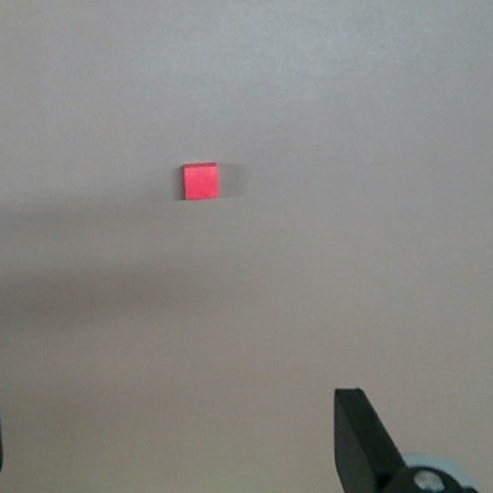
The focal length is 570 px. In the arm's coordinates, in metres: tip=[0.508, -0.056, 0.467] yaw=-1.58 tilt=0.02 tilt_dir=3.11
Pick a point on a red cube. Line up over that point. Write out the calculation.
Red cube: pixel (199, 176)
Where the gripper would land: (191, 192)
Offset right in the picture ≈ 0.009 m
Offset up in the picture ≈ 0.017 m
Picture right, in the arm's axes = (cos(yaw), sin(yaw)) = (cos(-1.58), sin(-1.58)) = (-0.009, -1.000)
Picture up, in the arm's axes = (-sin(yaw), cos(yaw)) = (1.000, -0.009)
Move = offset right · picture right + offset up · picture up = 0.009 · (-0.009, -1.000) + 0.017 · (1.000, -0.009) = (0.017, -0.009) m
New position = tip + move = (0.508, -0.056) + (0.017, -0.009) = (0.525, -0.065) m
Length of the move = √(0.017² + (-0.009)²) = 0.019 m
Lined up already (within 0.02 m)? 0.019 < 0.02, so yes
